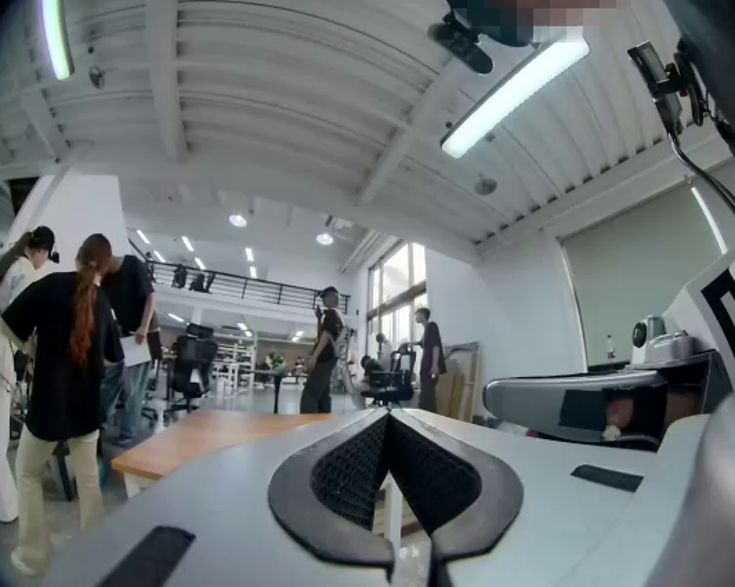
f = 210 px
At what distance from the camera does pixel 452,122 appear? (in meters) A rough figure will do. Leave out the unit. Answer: 1.3
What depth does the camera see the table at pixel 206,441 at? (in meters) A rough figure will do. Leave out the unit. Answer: 0.7
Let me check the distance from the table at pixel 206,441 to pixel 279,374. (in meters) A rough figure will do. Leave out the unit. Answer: 1.5
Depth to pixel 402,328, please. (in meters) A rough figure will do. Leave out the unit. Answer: 5.1
